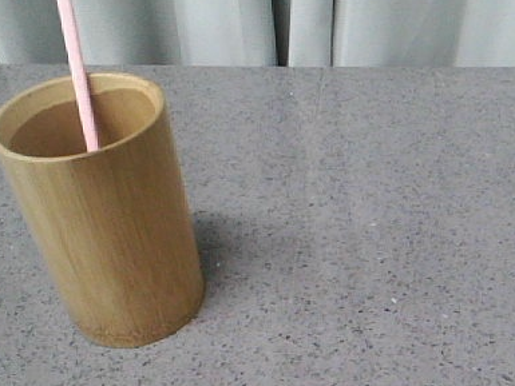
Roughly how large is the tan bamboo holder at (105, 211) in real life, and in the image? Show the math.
Actual size: about 14.6 cm
Edges: (59, 80), (172, 332)
Size in pixels = sqrt((172 - 59)^2 + (332 - 80)^2) = 276 px
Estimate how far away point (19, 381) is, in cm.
35.9
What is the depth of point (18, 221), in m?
0.462
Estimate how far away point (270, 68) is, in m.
0.620
